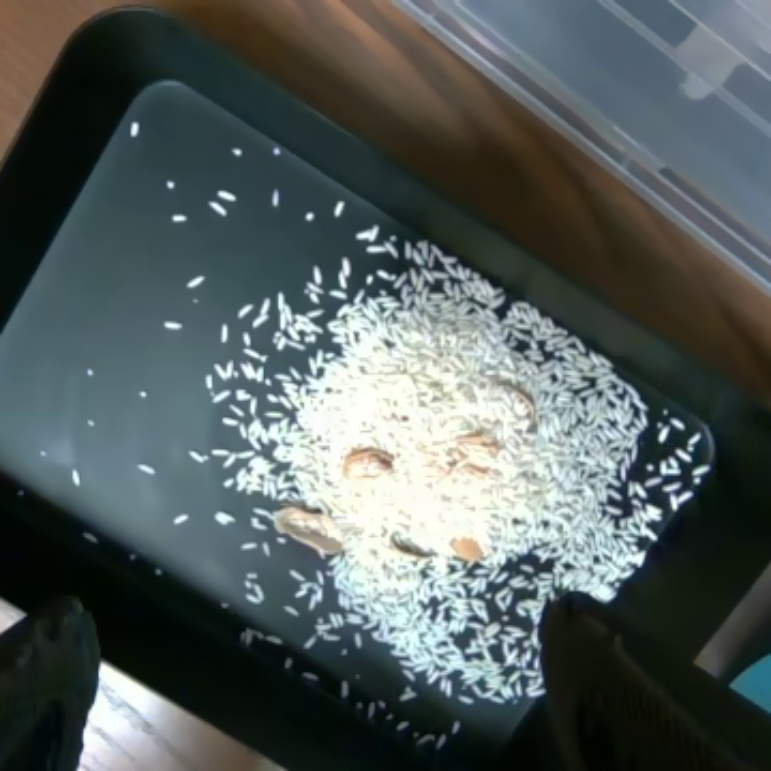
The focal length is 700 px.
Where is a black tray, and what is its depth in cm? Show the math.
Position in the image: (7, 322)
Opposite edges: (176, 700), (472, 218)
Span in the image = √((472 − 176)² + (700 − 218)²) = 566 px
Real span ≈ 19.4 cm
Distance = focal length × real span / span in the image = 700 × 19.4 / 566 = 24.0 cm
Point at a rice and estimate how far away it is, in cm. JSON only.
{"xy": [455, 463], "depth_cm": 24.5}
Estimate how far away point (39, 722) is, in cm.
8.2
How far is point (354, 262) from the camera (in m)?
0.249
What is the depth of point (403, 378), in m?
0.249
